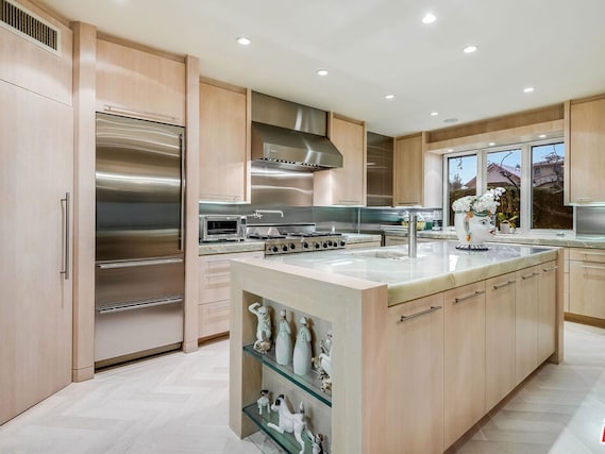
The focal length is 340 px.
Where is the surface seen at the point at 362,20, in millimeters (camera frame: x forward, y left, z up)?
(2330, -408, 1408)

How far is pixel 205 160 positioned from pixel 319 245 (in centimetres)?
157

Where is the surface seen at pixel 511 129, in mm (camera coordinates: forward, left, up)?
(4342, -2701, 1260)

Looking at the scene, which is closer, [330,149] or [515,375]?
[515,375]

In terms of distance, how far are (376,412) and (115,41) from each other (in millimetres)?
2969

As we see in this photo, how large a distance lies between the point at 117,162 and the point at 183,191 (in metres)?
0.53

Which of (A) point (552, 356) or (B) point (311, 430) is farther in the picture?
(A) point (552, 356)

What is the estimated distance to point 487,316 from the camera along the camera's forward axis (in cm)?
174

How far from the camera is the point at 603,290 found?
340 cm

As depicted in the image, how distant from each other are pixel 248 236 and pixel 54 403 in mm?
2282

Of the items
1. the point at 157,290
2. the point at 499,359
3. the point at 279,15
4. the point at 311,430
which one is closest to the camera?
the point at 311,430

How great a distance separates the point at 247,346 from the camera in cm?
178

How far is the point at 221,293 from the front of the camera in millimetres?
3176

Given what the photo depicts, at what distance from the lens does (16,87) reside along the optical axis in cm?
200

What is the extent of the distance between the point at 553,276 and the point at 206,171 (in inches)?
120

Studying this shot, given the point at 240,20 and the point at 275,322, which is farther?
the point at 240,20

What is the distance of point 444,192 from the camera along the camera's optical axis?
224 inches

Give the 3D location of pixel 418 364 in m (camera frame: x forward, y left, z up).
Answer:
(1.36, -0.47, -0.55)

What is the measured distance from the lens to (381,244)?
504 cm

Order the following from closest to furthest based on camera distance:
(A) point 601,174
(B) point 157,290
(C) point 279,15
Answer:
(C) point 279,15, (B) point 157,290, (A) point 601,174

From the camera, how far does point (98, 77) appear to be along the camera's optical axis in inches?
98.8

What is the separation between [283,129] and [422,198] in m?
2.59

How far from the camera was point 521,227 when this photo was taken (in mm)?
4715
